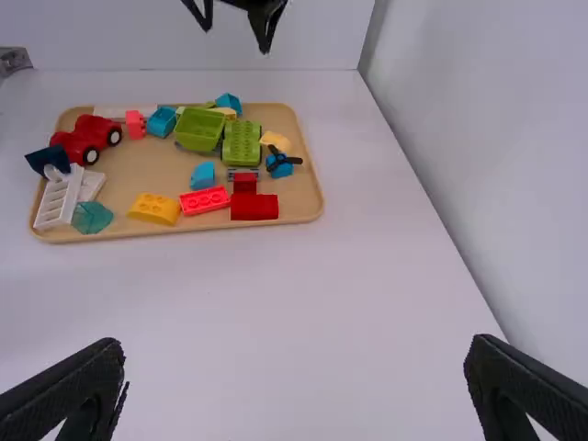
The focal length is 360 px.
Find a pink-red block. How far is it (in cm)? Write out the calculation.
Position in the image: (204, 201)
Endpoints: (180, 206), (228, 195)
Apparent span = sqrt((228 - 180)^2 + (206 - 195)^2) = 49 px
Physical span: about 6.6 cm
Distance from the camera = focal length * physical span / apparent span = 360 * 6.6 / 49 = 48.5 cm
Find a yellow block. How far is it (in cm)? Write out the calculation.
Position in the image: (154, 209)
Endpoints: (133, 204), (179, 214)
Apparent span = sqrt((179 - 133)^2 + (214 - 204)^2) = 47 px
Physical span: about 5.9 cm
Distance from the camera = focal length * physical span / apparent span = 360 * 5.9 / 47 = 45.2 cm
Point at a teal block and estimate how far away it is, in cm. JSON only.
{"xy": [90, 218], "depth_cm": 44.5}
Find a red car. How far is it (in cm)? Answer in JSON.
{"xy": [87, 138], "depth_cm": 51.2}
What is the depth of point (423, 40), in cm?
59.5
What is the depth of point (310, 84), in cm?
72.7
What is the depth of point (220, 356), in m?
0.38
